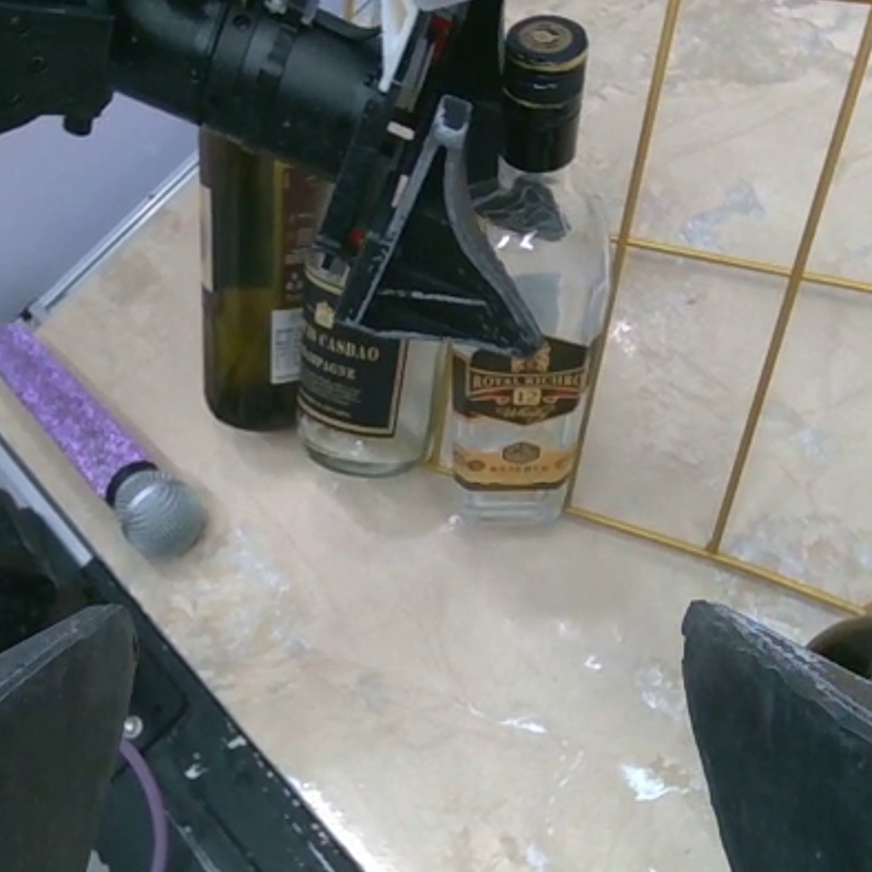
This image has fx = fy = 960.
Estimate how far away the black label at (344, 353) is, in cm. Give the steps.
Actual span ≈ 5.8 cm
Endpoints: (302, 350), (403, 358)
Span in pixels = √((403 - 302)² + (358 - 350)²) = 101 px
Depth = focal length × actual span / span in pixels = 960 × 5.8 / 101 = 55.1 cm
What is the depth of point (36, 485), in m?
0.681
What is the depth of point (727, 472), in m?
0.551
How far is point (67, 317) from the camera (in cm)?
73.6
